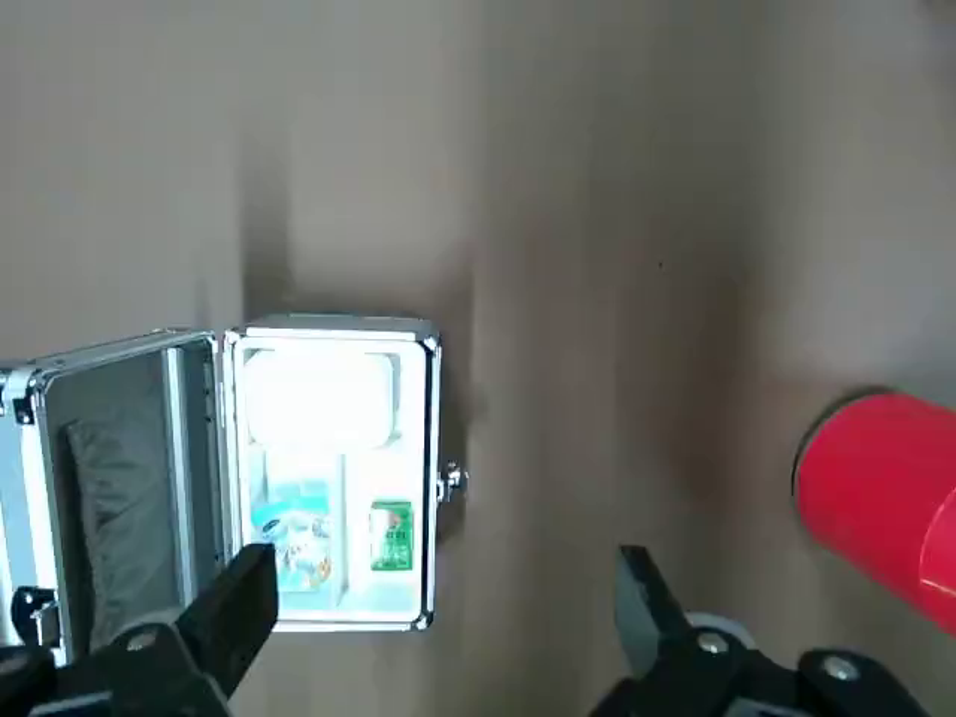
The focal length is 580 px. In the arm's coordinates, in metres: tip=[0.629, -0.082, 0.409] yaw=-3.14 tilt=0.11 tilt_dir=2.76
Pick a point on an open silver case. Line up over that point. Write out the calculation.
Open silver case: pixel (336, 471)
Where the gripper would land: (435, 369)
Error right in the picture ≈ -0.084 m
Error up in the picture ≈ -0.092 m
Picture right, in the arm's axes = (cos(yaw), sin(yaw)) = (cos(-3.14), sin(-3.14)) = (-1.000, -0.002)
Picture up, in the arm's axes = (-sin(yaw), cos(yaw)) = (0.002, -1.000)
Move = error right × picture right + error up × picture up = -0.084 × (-1.000, -0.002) + (-0.092) × (0.002, -1.000) = (0.084, 0.092) m
Target = tip + move = (0.629, -0.082) + (0.084, 0.092) = (0.713, 0.010) m
Distance to move = √(0.084² + 0.092²) = 0.125 m
Lined up before moving (within 0.02 m)? 0.125 ≥ 0.02, so no
